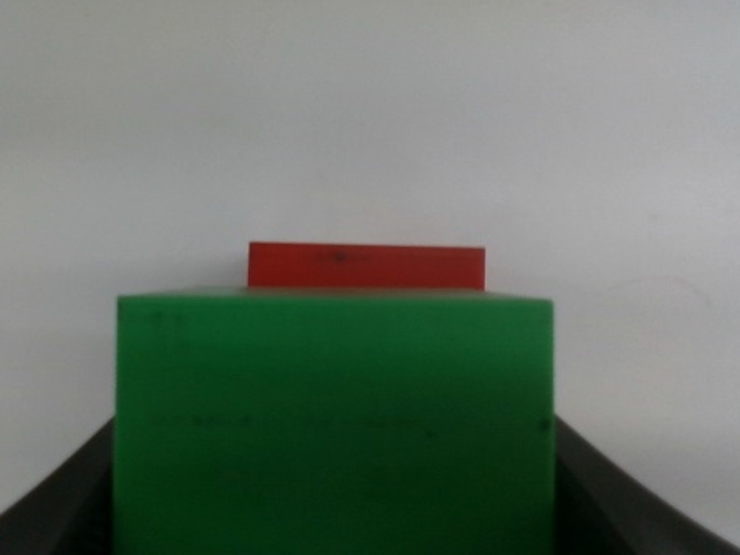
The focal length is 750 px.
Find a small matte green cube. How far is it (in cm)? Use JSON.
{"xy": [336, 415], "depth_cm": 8.3}
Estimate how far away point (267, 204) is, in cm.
19.6
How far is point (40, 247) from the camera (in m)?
0.195
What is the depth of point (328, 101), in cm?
19.7
